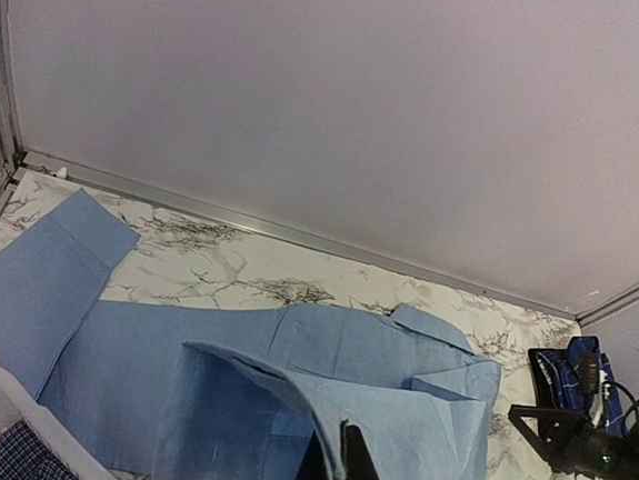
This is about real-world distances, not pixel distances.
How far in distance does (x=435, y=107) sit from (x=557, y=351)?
0.522 metres

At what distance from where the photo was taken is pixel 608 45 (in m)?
0.257

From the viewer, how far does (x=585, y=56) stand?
27.4 cm

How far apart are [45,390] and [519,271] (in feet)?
2.336

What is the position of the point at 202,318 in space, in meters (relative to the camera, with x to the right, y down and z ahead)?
(-0.129, 0.086, 0.394)

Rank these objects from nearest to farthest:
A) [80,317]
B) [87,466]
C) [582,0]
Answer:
[87,466]
[582,0]
[80,317]

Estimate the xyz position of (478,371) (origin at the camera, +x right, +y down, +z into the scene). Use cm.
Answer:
(23.8, 19.8, 50.6)

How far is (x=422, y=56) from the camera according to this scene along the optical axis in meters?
0.306

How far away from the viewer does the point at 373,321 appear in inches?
18.68

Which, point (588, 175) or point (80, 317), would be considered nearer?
point (80, 317)

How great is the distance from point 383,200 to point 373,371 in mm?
215

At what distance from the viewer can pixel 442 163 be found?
41.4cm

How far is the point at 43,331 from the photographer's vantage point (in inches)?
11.90

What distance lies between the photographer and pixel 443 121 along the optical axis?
36.5 cm

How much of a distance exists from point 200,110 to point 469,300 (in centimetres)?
50.7

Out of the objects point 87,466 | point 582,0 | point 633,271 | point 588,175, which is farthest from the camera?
point 633,271

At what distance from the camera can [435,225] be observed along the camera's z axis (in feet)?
1.666

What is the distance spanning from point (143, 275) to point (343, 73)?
299mm

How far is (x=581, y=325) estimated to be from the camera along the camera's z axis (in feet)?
2.534

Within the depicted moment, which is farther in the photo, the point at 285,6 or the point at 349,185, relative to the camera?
the point at 349,185

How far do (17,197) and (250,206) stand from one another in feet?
1.019

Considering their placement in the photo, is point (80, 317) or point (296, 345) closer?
point (80, 317)

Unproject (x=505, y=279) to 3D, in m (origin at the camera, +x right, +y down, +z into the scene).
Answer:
(0.341, 0.072, 0.629)
